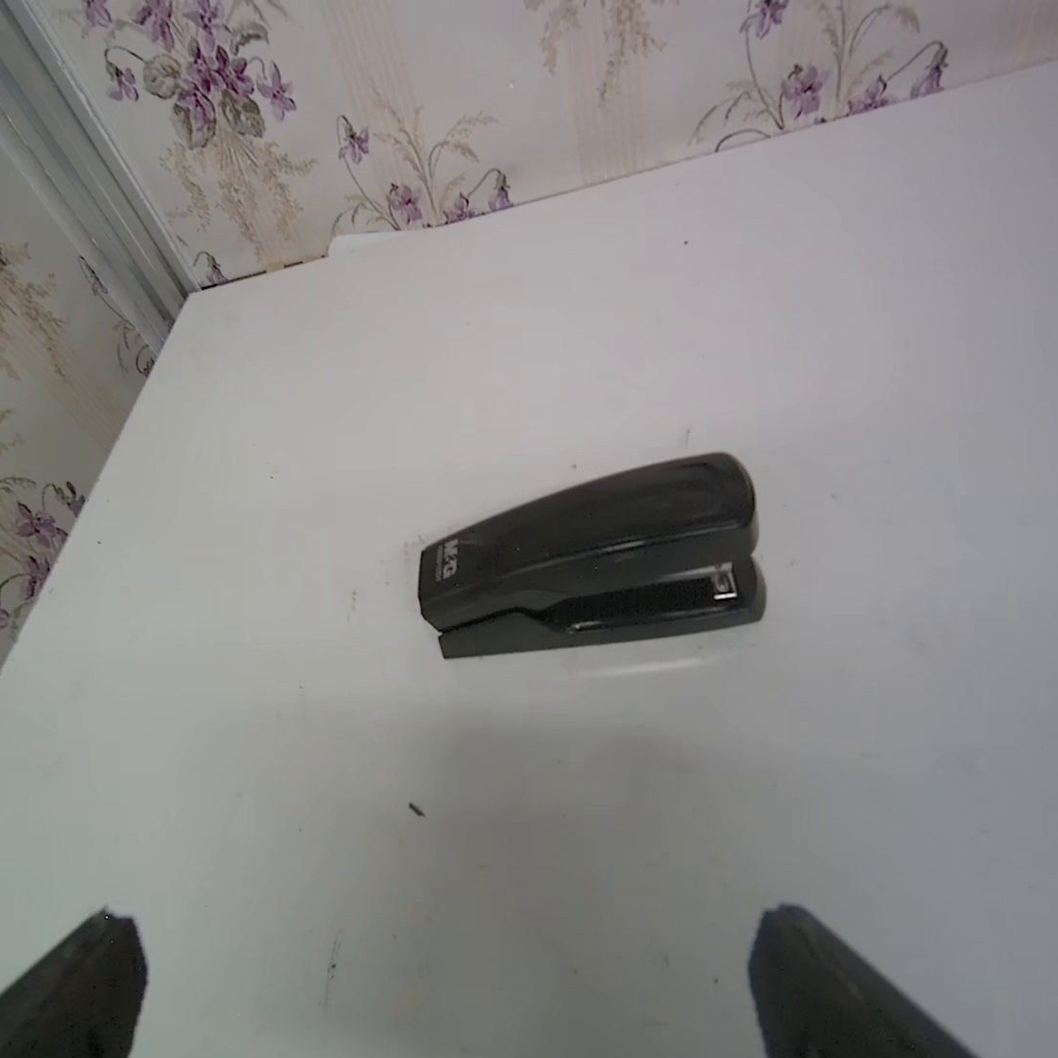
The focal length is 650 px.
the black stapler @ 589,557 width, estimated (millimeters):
47
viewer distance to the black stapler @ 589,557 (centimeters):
18.5
